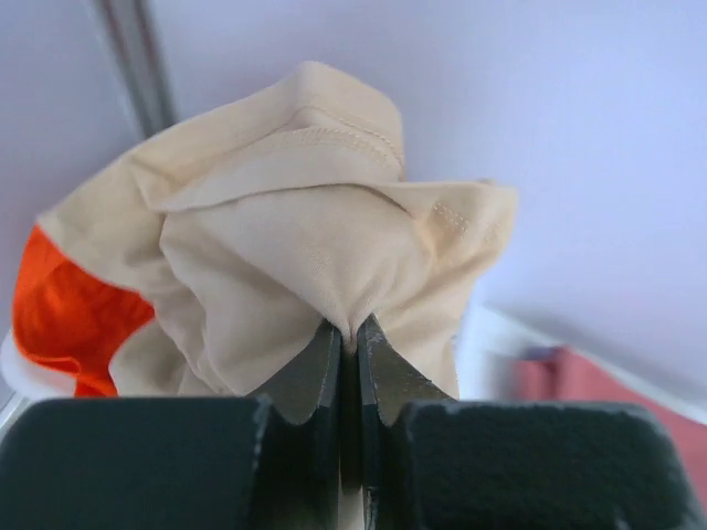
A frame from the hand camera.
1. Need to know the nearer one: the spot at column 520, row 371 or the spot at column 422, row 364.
spot at column 422, row 364
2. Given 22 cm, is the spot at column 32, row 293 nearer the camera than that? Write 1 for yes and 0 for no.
0
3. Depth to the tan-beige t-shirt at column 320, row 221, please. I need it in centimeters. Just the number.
13.6
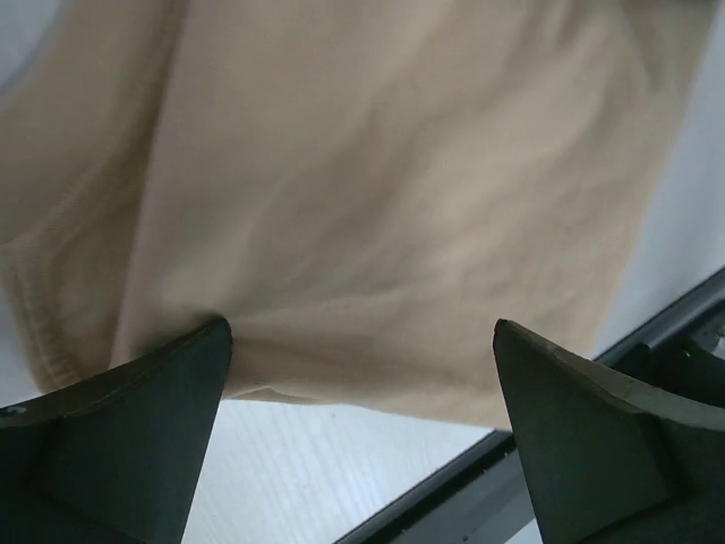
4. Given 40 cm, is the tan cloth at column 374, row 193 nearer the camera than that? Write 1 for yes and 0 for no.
1
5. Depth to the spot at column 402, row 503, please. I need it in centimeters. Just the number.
28.6
